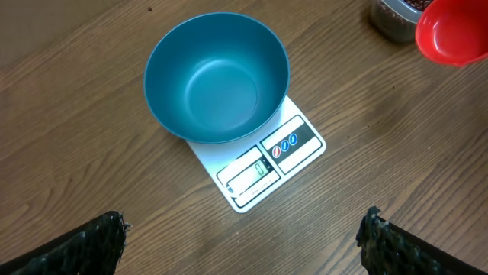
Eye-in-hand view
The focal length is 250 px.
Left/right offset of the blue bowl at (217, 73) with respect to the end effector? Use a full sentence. For the fingers to line up with the blue bowl, the hand should shift 38 mm to the left.
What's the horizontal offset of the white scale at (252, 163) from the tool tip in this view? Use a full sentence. For the fingers to line up with the white scale, the hand should shift 10 mm to the right.
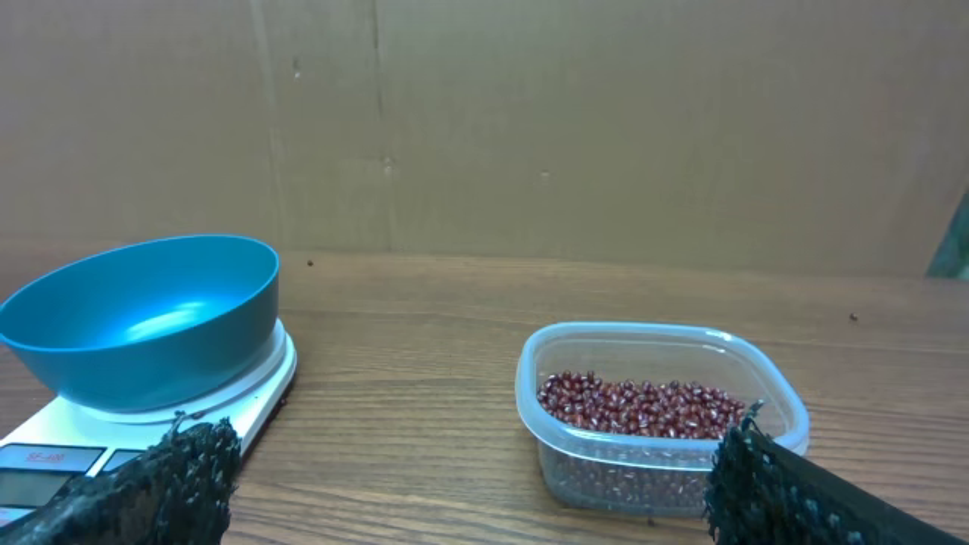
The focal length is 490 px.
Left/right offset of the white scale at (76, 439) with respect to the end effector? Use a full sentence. For the fingers to line up with the white scale, the hand should shift 261 mm to the left.
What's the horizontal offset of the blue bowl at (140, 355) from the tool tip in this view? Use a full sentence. For the fingers to line up with the blue bowl, the hand should shift 197 mm to the left.
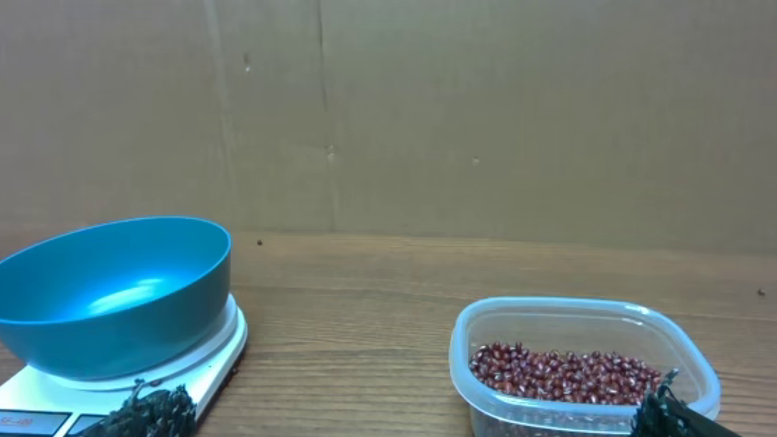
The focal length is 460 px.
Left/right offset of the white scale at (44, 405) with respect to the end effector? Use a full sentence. For the fingers to line up with the white scale, the hand should shift 261 mm to the left.
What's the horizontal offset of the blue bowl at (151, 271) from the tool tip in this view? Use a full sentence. For the fingers to line up with the blue bowl, the hand should shift 246 mm to the left.
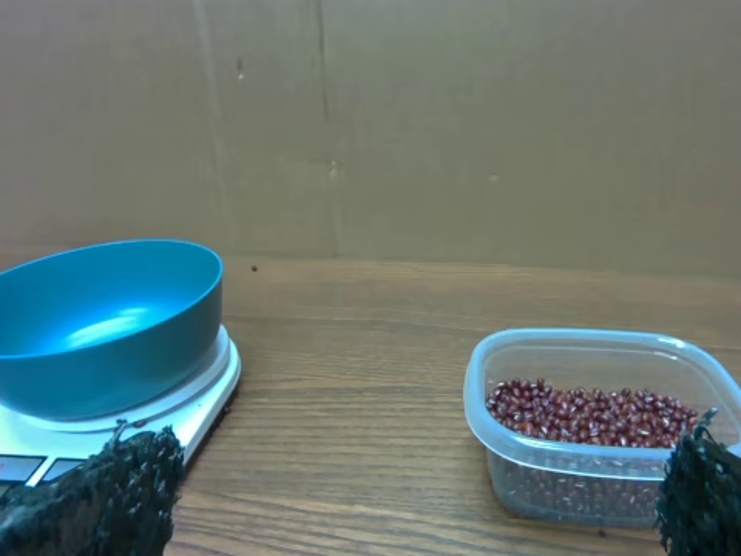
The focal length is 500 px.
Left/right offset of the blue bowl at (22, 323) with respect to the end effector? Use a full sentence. For the fingers to line up with the blue bowl, the hand should shift 298 mm to the left.
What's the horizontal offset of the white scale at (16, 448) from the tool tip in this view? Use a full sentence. For the fingers to line up with the white scale, the hand should shift 261 mm to the left.
